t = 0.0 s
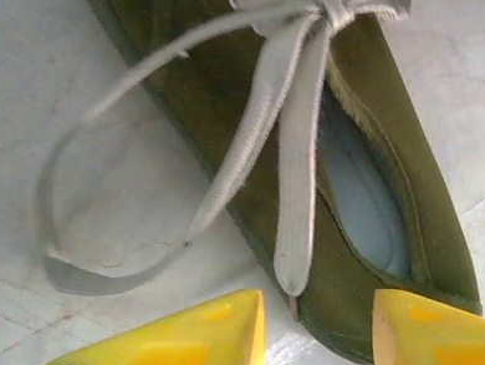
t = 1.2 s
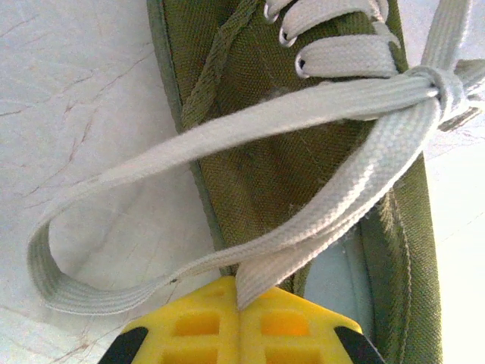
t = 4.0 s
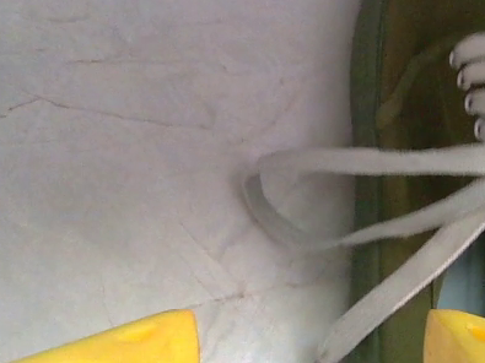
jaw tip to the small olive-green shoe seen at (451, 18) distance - 16.0 cm.
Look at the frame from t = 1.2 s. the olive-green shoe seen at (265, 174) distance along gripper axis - 3.1 cm.
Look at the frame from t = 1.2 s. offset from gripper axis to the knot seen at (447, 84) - Right 4.0 cm, up 6.5 cm.
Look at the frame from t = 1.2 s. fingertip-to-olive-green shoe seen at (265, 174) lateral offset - Right 0.9 cm.
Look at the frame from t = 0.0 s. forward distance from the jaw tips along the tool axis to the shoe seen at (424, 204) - 8.1 cm.
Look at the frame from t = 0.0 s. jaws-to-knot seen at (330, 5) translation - Right 0.3 cm, up 4.5 cm, forward 6.4 cm.
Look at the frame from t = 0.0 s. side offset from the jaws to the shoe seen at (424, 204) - Right 3.9 cm.
